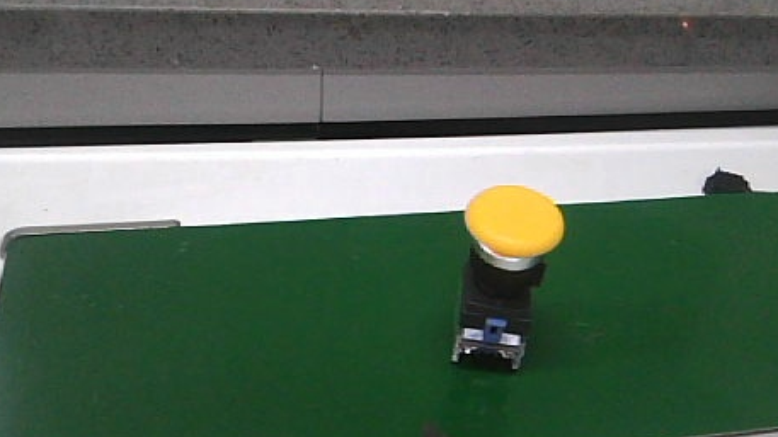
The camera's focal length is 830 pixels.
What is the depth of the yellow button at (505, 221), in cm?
31.7
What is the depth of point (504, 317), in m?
0.332
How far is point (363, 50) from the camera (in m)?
0.521
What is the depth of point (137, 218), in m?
0.496
